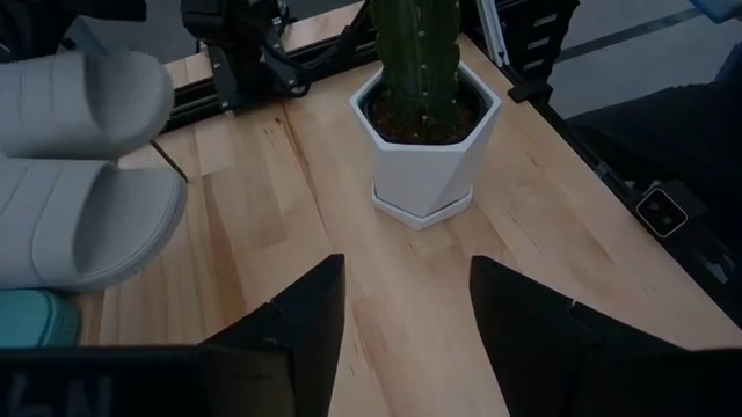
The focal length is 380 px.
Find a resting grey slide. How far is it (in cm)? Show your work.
Pixel: (91, 214)
Endpoints: (90, 289), (93, 161)
Span in the image = √((93 - 90)² + (289 - 161)²) = 128 px
Real span ≈ 10.0 cm
Depth = focal length × real span / span in the image = 380 × 10.0 / 128 = 29.7 cm
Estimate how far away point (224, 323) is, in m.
0.41
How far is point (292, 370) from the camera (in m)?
0.06
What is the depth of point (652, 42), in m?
1.69
